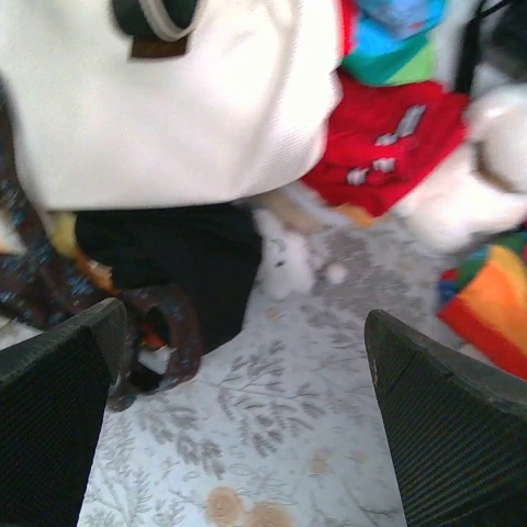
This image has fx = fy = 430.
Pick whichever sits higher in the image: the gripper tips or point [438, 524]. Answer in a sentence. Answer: The gripper tips are higher in the image.
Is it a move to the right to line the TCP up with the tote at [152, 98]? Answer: No.
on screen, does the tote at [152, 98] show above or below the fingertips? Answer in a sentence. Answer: In the picture, the tote at [152, 98] is above the fingertips.
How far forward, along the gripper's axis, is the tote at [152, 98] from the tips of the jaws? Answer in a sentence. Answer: In the gripper's forward direction, the gap from the tips to the tote at [152, 98] measures 0.195 meters.
